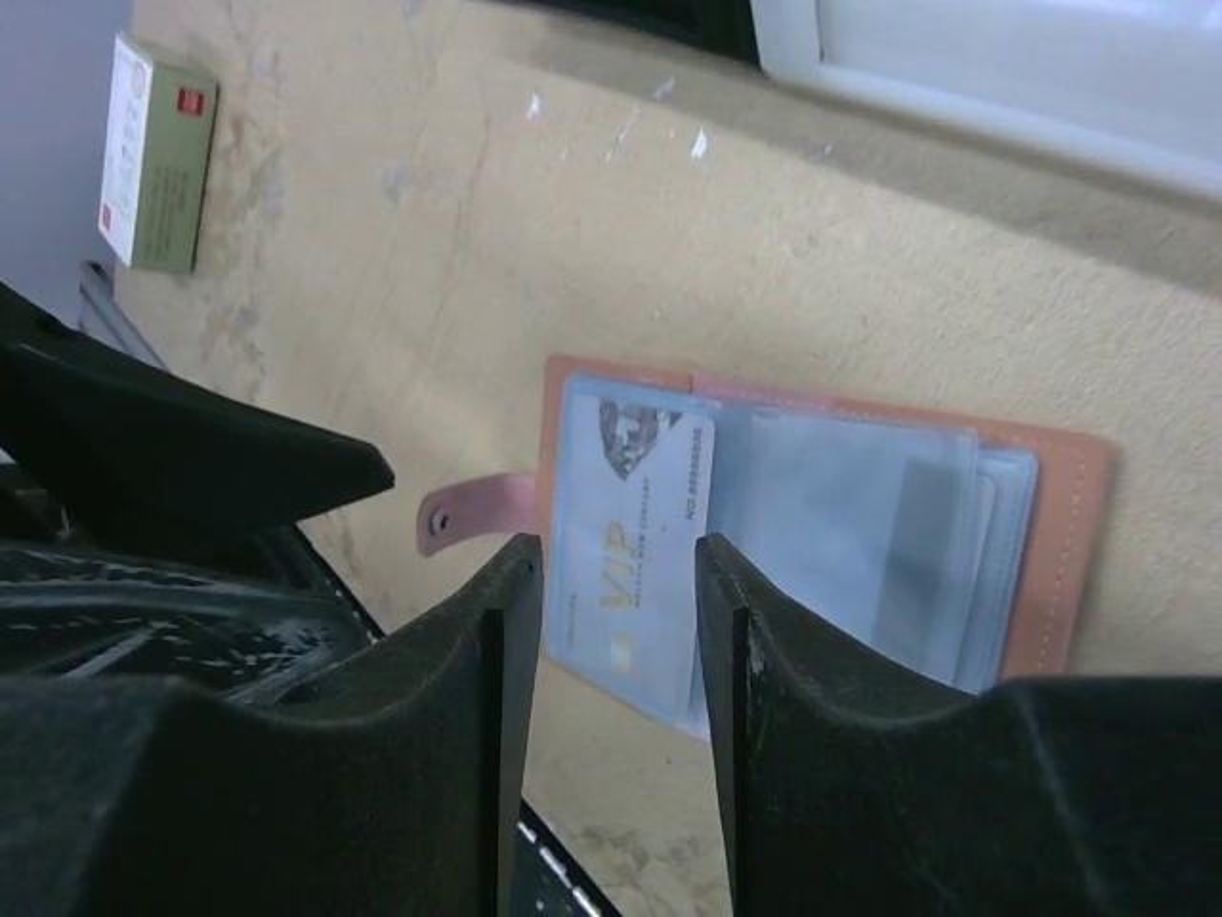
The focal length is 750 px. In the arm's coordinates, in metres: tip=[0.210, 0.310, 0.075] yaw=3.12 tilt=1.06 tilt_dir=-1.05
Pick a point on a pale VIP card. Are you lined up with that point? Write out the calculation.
Pale VIP card: at (638, 457)
Spot straight below the gripper: (773, 521)
Offset right in the picture ≈ -0.040 m
Offset up in the picture ≈ 0.015 m
Picture right, in the arm's axes = (cos(yaw), sin(yaw)) = (cos(3.12), sin(3.12)) = (-1.000, 0.022)
Picture up, in the arm's axes = (-sin(yaw), cos(yaw)) = (-0.022, -1.000)
Move = offset right × picture right + offset up × picture up = -0.040 × (-1.000, 0.022) + 0.015 × (-0.022, -1.000) = (0.040, -0.016) m
Goal = tip + move = (0.210, 0.310) + (0.040, -0.016) = (0.250, 0.294) m
Distance to move = √(0.040² + (-0.016)²) = 0.043 m
Lined up (within 0.02 m)? 0.043 ≥ 0.02, so no
